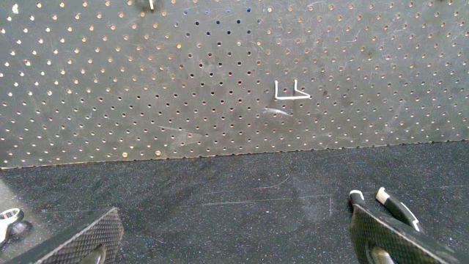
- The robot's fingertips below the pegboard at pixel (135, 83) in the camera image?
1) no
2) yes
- 2
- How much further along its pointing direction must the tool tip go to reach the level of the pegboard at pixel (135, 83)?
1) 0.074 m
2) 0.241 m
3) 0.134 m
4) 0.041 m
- 2
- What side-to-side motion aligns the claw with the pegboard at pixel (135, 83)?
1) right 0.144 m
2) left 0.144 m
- 2
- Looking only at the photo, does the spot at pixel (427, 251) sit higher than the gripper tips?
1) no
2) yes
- 1
